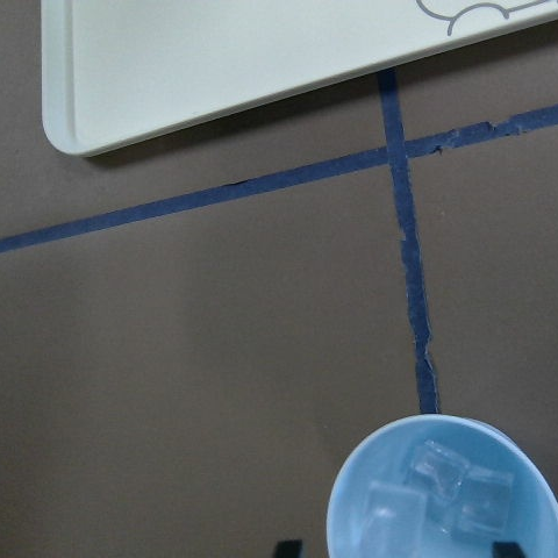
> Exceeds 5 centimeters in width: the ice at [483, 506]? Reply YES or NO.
NO.
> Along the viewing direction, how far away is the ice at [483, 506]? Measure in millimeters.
Looks like 232 millimeters.
